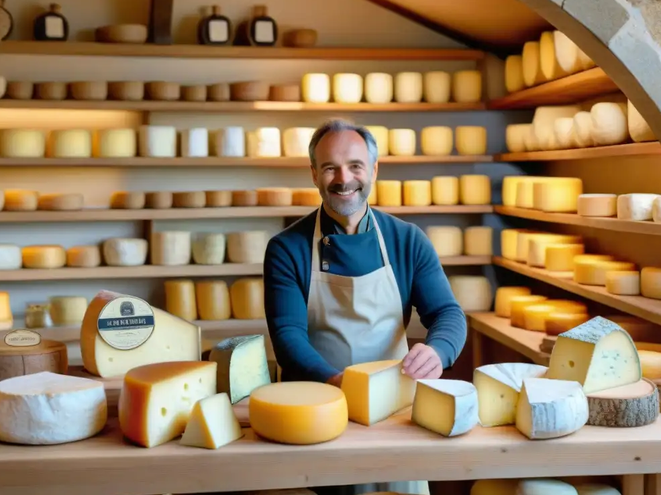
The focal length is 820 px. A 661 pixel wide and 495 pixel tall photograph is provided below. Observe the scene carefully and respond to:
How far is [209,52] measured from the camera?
4531mm

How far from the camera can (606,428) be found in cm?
163

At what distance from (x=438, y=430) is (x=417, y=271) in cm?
91

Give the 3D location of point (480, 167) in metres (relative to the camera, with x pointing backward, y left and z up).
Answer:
(-4.98, -0.91, 0.49)

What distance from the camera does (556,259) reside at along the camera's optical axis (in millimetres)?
3940

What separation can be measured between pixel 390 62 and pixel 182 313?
194 centimetres

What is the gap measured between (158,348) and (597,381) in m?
1.04

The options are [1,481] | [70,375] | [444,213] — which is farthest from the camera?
[444,213]

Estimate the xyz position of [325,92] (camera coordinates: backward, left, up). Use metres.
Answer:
(-4.53, 0.03, 0.86)

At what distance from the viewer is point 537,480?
5.17 ft

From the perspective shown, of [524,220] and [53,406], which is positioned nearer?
[53,406]

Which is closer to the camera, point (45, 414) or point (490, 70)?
point (45, 414)

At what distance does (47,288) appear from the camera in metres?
4.64

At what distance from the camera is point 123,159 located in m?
4.39

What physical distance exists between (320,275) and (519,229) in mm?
2616

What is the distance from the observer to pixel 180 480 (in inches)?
58.4

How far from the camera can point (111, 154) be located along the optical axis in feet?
14.4

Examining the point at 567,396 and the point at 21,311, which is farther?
the point at 21,311

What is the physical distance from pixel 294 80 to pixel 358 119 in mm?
451

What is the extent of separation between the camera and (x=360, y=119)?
4.95 m

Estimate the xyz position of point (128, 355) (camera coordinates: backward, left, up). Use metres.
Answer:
(-2.02, 0.50, -0.27)

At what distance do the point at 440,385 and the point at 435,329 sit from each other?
64cm

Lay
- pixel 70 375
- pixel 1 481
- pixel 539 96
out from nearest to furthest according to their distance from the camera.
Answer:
pixel 1 481 → pixel 70 375 → pixel 539 96
